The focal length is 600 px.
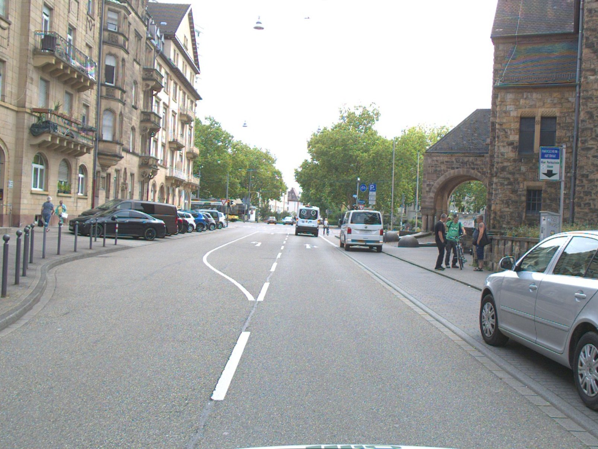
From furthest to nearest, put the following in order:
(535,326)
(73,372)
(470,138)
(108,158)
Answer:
1. (470,138)
2. (108,158)
3. (535,326)
4. (73,372)

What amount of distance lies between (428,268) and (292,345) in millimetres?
13326

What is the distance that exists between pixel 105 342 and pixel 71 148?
29.5 metres

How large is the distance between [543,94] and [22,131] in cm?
2388

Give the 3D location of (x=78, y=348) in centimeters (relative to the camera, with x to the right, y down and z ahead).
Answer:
(-242, 130, 674)

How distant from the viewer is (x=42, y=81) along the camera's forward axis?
104 ft

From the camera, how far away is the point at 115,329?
7.94m

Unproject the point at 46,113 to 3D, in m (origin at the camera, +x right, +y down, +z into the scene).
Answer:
(-12.40, -5.19, 30.10)

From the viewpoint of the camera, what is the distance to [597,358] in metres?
4.97

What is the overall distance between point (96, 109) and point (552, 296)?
3922 centimetres

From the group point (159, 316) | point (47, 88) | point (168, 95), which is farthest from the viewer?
point (168, 95)

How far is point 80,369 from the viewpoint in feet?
19.2

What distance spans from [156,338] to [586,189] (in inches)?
721

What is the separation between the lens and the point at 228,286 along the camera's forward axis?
42.6ft

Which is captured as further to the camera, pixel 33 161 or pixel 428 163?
pixel 428 163

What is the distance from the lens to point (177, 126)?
6826cm

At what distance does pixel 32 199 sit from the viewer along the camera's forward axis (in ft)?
101

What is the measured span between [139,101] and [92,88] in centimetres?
1564

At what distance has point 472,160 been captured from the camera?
47.1m

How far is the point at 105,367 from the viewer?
5888mm

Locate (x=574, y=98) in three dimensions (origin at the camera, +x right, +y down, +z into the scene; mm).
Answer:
(10886, -4727, 23452)

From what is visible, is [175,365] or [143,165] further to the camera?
[143,165]
